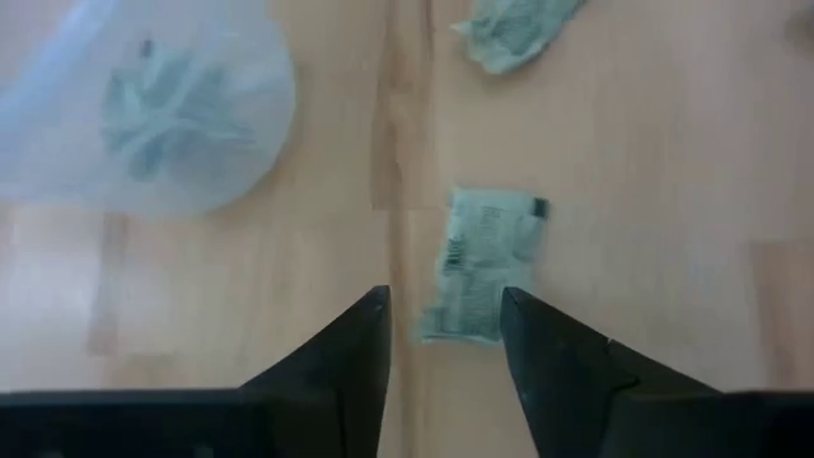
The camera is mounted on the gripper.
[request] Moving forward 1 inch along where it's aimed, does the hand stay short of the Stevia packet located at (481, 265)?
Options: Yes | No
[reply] No
